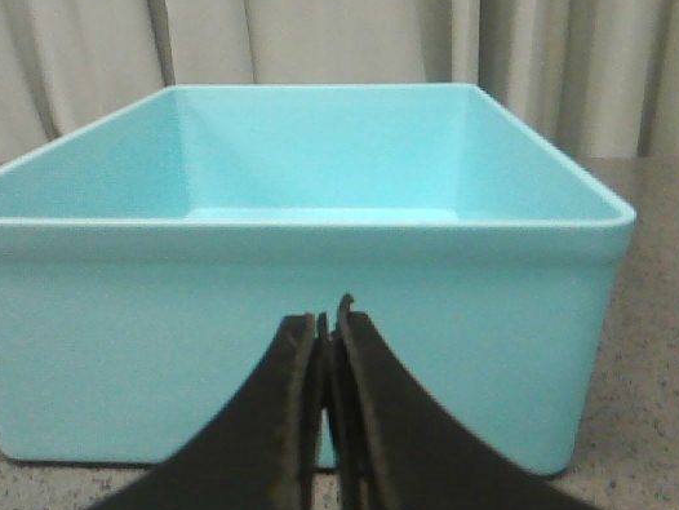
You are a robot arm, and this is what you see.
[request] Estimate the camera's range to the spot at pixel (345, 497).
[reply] I'd estimate 4 inches.
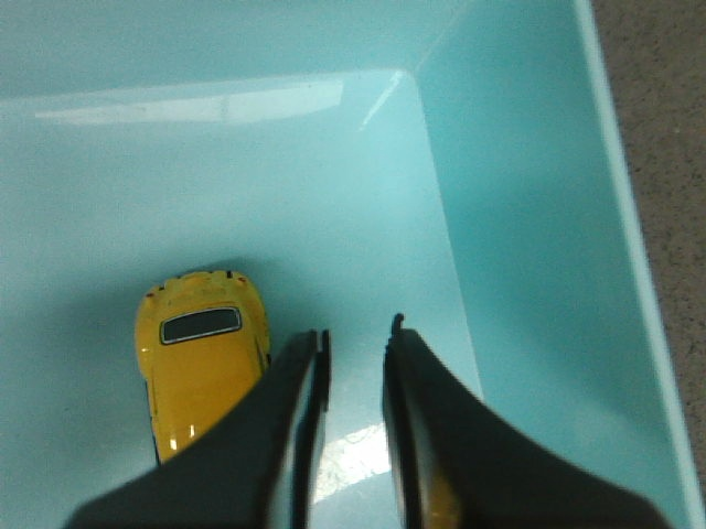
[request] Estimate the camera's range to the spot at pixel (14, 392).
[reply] I'd estimate 8 inches.
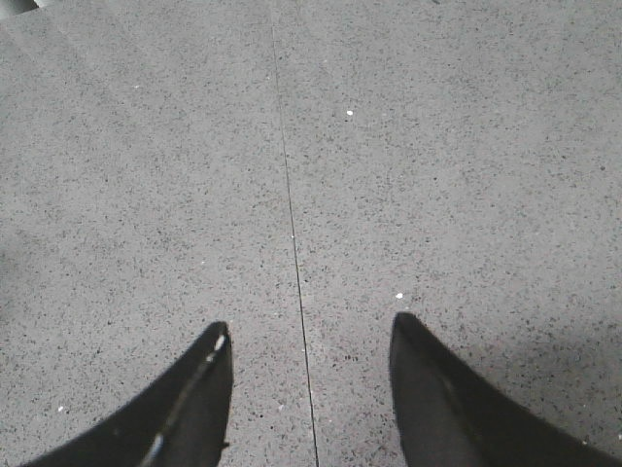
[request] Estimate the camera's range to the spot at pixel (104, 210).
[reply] I'd estimate 18 inches.
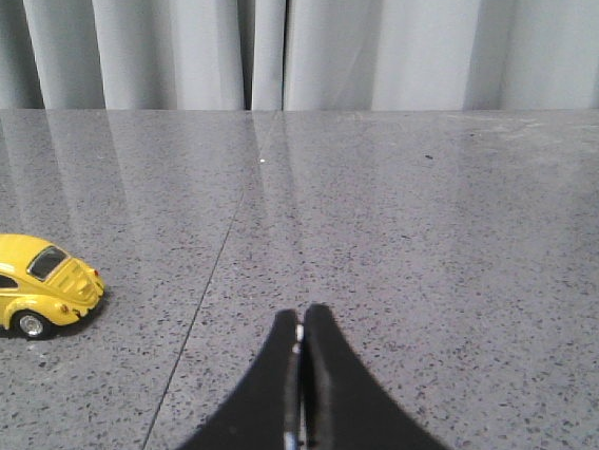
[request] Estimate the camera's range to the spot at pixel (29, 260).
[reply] I'd estimate 10 inches.
